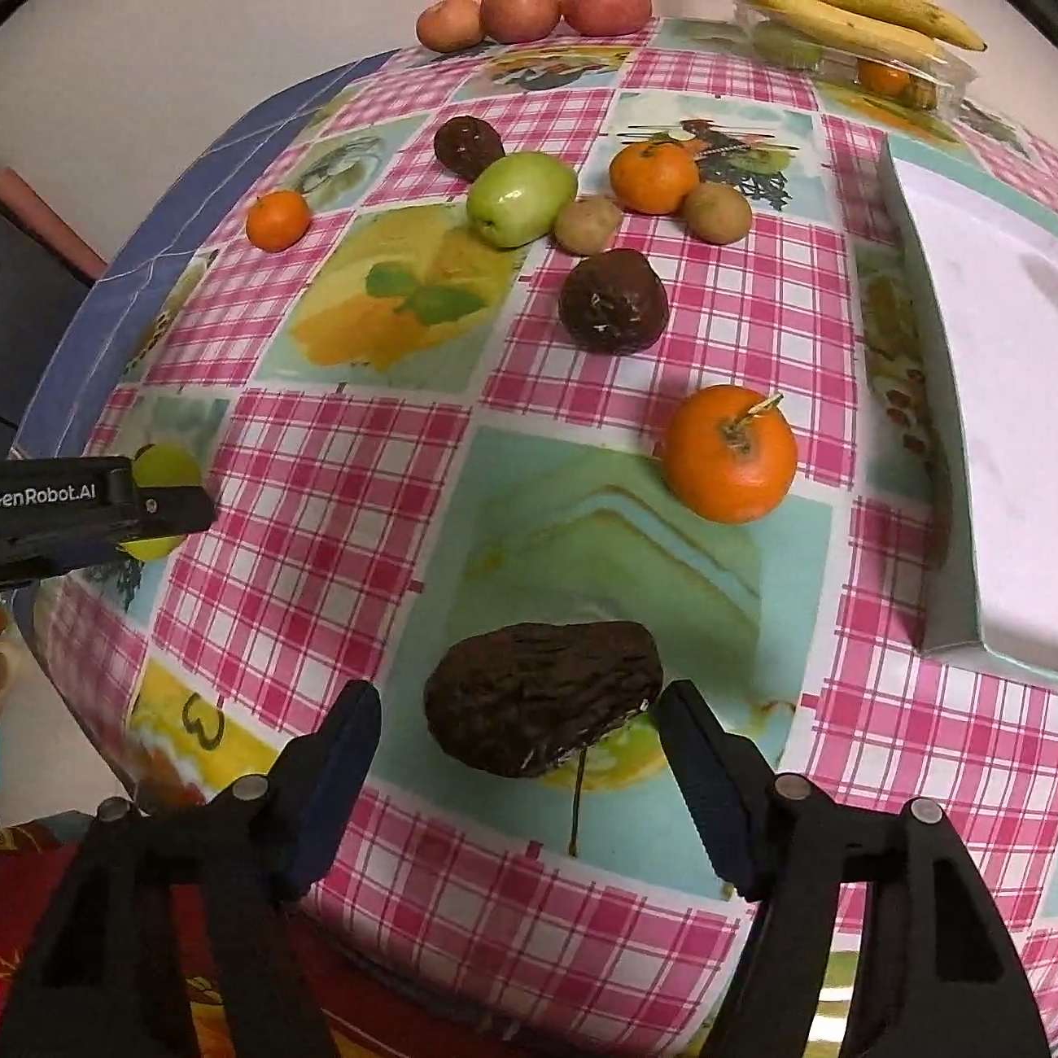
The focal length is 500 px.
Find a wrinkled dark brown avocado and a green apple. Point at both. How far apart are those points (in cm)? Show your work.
Wrinkled dark brown avocado: at (515, 699), depth: about 10.2 cm
Green apple: at (515, 200), depth: about 14.9 cm
Difference in the image plane: about 16.1 cm
Depth difference = 14.9 - 10.2 = 4.7 cm
Distance = sqrt(difference in the image plane^2 + depth difference^2) = sqrt(16.1^2 + 4.7^2) = 16.8 cm
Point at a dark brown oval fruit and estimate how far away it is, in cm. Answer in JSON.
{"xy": [465, 145], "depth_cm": 18.0}
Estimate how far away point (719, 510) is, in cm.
11.4
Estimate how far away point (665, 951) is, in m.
0.10
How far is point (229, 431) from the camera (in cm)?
19.5
